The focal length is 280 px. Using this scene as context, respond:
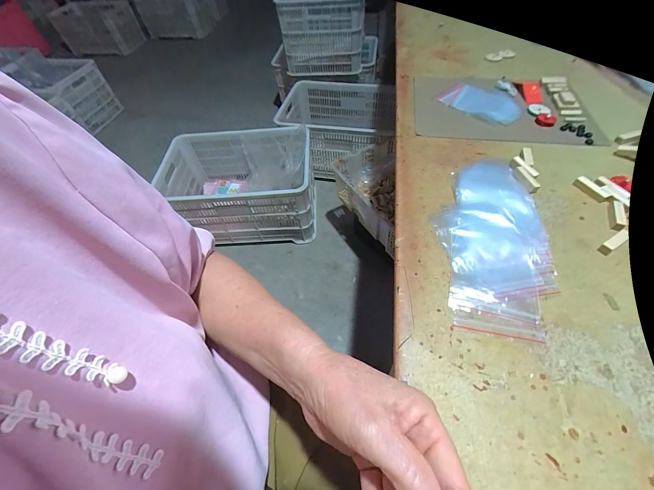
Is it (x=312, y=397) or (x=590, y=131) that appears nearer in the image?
(x=312, y=397)

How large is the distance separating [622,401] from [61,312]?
405 millimetres

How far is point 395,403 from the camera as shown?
6.94 inches

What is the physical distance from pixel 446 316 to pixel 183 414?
0.241m

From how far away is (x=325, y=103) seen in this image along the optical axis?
1.756 meters

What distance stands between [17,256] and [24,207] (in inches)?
1.06

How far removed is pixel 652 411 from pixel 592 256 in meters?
0.153

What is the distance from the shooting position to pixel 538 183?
0.373m

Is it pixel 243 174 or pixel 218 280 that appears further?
pixel 243 174

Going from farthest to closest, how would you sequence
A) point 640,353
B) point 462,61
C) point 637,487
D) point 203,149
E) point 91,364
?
point 203,149
point 462,61
point 640,353
point 637,487
point 91,364

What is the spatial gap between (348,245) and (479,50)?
2.649ft

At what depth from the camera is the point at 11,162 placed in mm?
143

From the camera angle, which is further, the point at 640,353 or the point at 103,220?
the point at 640,353

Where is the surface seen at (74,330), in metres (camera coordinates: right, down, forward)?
(-0.143, 0.049, 0.159)

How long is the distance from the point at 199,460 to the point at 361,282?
3.222 ft

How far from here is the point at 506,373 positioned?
0.246 metres

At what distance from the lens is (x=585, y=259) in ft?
1.016

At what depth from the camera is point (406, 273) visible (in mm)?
309

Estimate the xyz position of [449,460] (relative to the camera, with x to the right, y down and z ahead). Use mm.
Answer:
(72, 126, 164)

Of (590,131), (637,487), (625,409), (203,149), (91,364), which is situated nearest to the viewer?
(91,364)

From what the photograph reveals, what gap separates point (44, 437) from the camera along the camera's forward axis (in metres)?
0.127

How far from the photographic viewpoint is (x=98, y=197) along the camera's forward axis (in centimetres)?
18.3

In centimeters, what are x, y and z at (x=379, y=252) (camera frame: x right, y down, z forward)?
(22.3, 3.2, 119.4)
